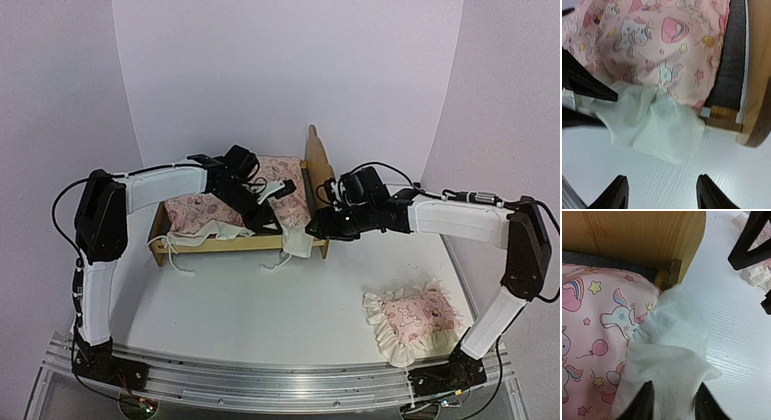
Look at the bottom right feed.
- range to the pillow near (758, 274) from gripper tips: 11.8 inches
